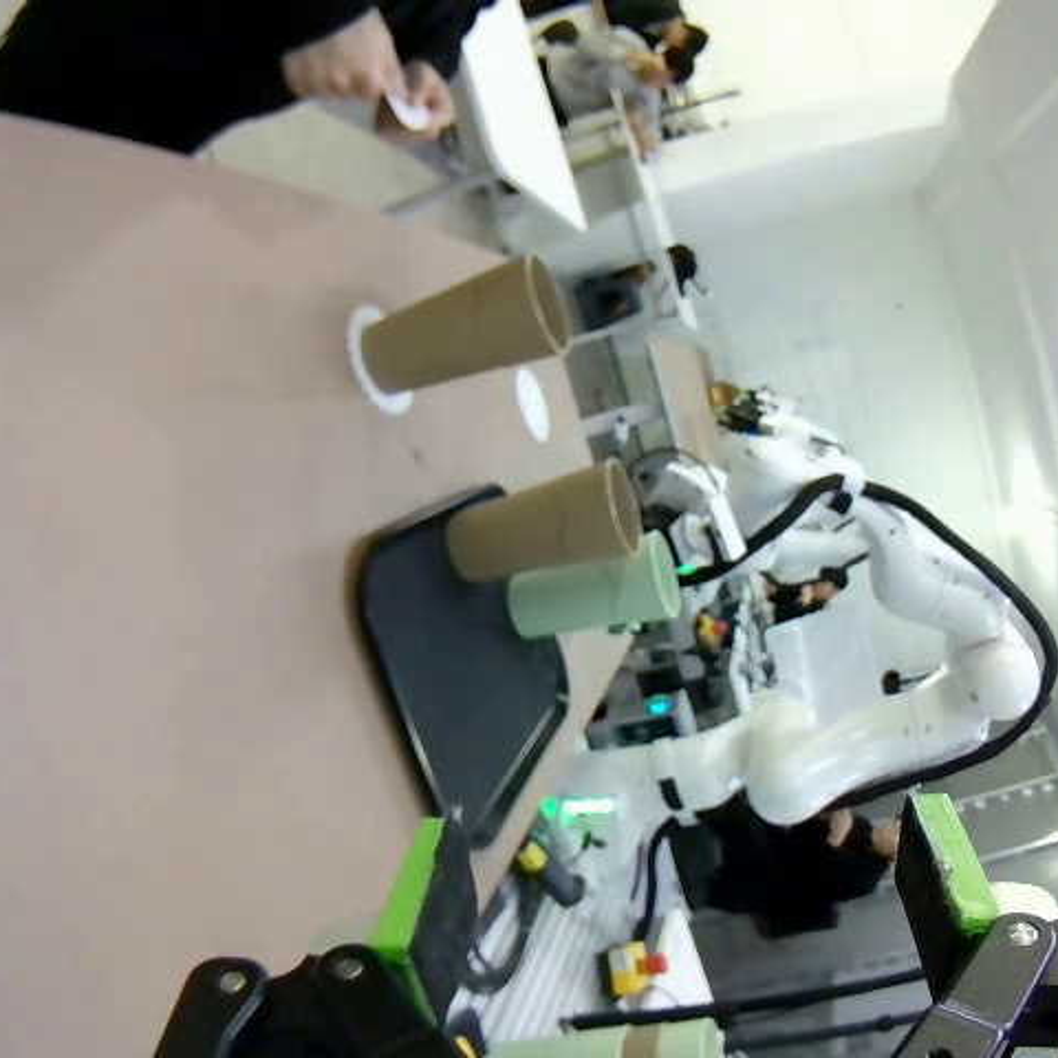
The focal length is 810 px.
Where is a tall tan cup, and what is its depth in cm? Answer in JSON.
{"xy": [505, 318], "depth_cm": 59.0}
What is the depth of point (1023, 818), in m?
3.94
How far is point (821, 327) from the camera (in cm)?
511.3
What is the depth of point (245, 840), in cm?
38.2
